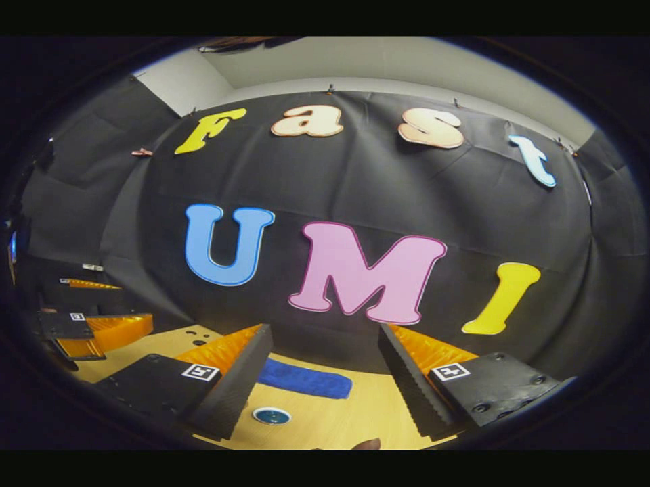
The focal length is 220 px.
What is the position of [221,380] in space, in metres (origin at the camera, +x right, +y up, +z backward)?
(-0.046, -0.067, -0.067)

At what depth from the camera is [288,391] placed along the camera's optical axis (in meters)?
0.504

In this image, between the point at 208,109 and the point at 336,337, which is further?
the point at 208,109

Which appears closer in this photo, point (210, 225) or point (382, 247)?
point (382, 247)

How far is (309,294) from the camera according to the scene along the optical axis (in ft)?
1.969

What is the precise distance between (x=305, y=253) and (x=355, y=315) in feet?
0.824

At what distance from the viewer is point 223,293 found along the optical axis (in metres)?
0.656

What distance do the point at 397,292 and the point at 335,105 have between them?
34.27 inches

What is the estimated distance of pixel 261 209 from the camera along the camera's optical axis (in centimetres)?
68.2

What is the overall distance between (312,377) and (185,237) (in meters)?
0.735

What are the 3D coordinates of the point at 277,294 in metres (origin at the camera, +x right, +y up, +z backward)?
(-0.142, -0.175, -0.623)

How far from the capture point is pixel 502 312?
45.3 centimetres

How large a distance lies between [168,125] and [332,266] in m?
1.611

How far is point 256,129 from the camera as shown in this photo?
0.769 meters

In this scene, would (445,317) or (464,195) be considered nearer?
(445,317)

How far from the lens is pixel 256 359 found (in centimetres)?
10.5

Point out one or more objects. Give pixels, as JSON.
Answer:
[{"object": "coaster", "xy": [270, 415]}]

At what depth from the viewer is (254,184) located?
0.705 meters
